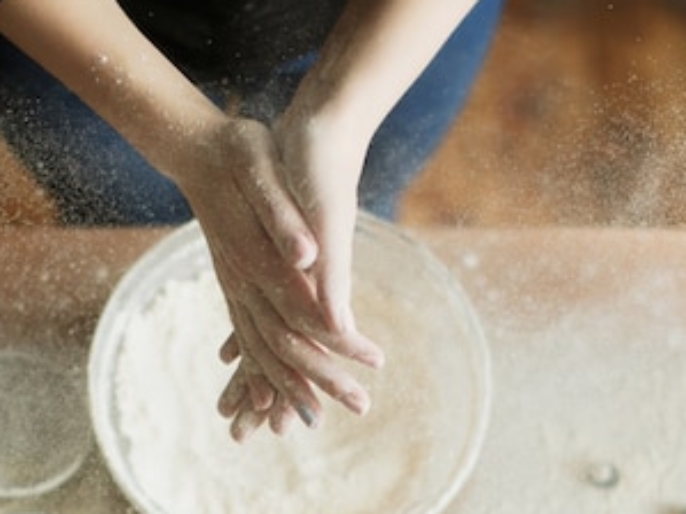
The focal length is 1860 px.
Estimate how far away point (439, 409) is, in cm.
114.2
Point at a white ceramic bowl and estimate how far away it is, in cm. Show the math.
Position in the image: (303, 466)
Edge pixels: (92, 416), (487, 416)
Apparent size = 487 − 92 = 395 px
Real size ≈ 24.1 cm
Distance from the camera = focal length × real size / apparent size = 1860 × 24.1 / 395 = 113.5 cm
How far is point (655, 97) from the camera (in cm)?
114.0
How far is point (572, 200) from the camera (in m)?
1.175
